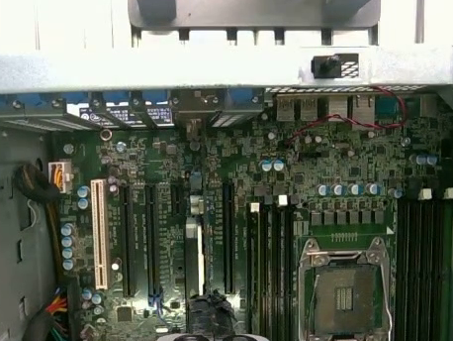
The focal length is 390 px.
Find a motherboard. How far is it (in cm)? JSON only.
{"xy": [306, 216], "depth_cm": 31.6}
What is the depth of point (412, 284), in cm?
31.9
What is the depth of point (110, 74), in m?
0.158
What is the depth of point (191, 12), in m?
0.316
